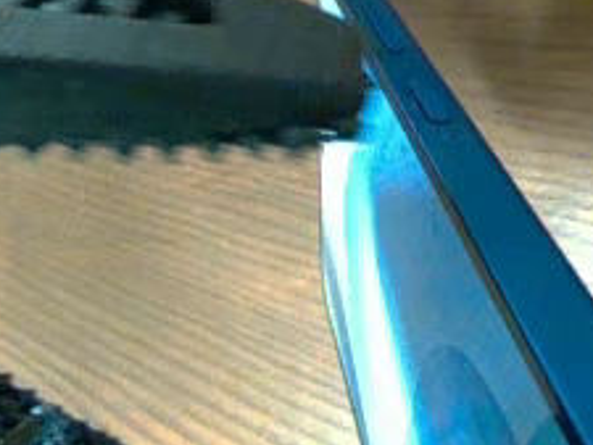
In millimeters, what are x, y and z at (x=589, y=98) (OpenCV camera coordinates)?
(71, -30, 207)

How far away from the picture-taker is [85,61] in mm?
75

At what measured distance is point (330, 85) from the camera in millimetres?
82

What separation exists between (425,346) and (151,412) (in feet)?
0.791

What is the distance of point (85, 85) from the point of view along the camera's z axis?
7.4cm

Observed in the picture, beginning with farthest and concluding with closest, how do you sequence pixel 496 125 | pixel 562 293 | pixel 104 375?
1. pixel 104 375
2. pixel 496 125
3. pixel 562 293

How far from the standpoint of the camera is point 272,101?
81mm

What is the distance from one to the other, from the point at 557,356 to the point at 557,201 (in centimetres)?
15.3

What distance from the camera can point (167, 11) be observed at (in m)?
0.086

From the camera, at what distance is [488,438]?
0.083 m

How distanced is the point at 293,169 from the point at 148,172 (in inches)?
2.70

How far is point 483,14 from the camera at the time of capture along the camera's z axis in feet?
0.727

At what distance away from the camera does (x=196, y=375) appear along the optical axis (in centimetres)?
30.6

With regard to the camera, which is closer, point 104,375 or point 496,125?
point 496,125

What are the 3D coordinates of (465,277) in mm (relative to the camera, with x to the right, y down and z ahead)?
(16, 5, 85)

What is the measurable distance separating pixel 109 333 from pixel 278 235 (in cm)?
9.7

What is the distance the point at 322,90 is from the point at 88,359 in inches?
11.18

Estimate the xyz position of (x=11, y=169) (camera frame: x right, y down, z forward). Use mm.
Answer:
(-122, -23, 365)

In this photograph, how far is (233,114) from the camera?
0.266 feet

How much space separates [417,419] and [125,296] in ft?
0.769

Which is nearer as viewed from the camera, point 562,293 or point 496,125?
point 562,293

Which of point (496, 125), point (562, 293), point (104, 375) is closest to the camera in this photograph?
point (562, 293)
